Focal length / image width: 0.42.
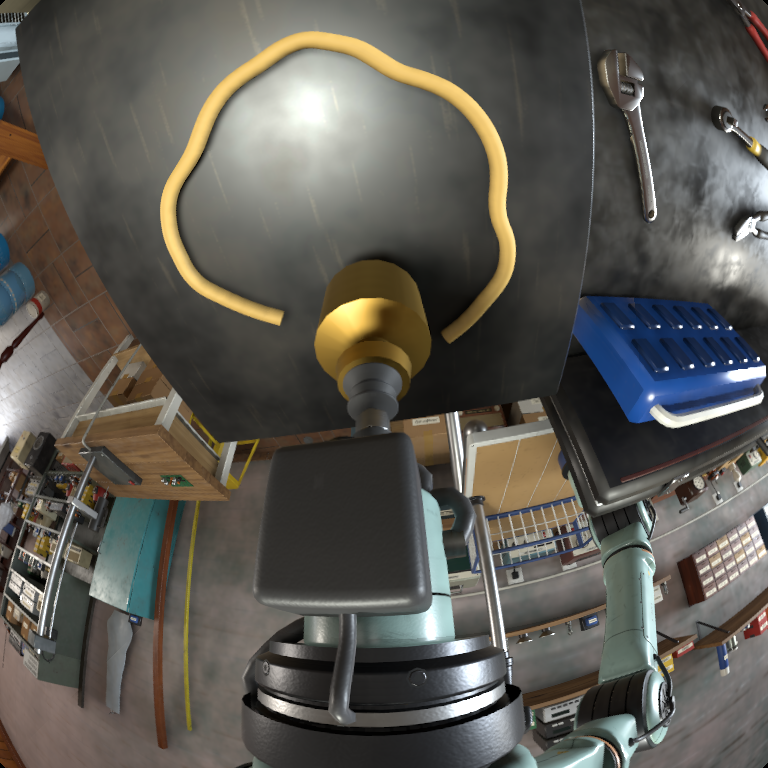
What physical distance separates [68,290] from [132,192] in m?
2.03

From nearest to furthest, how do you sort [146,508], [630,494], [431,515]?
[431,515], [630,494], [146,508]

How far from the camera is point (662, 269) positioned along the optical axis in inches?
12.20

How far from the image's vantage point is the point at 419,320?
0.14m

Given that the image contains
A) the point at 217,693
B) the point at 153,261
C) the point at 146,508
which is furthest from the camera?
the point at 146,508

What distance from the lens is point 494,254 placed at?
0.596ft

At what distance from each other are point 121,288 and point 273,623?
6.298 ft

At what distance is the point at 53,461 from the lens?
7.071 feet

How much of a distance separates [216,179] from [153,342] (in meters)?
0.14

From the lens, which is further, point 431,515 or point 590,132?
point 590,132

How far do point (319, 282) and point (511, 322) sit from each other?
5.34 inches

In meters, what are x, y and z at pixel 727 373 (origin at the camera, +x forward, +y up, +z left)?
(0.227, 0.012, -0.402)

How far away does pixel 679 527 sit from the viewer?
1235 millimetres

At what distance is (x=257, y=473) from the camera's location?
2168 millimetres

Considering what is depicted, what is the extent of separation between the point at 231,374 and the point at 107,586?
7.758 feet

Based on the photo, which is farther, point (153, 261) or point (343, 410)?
point (343, 410)

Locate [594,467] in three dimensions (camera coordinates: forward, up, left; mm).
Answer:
(297, -92, -231)

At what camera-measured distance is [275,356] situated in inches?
9.17

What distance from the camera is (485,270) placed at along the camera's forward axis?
19.0cm

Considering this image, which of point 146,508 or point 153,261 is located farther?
point 146,508

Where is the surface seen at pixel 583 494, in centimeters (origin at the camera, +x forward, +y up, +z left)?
(31.7, -13.0, -23.4)

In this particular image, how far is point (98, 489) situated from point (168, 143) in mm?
3247

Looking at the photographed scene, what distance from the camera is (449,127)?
0.13 metres
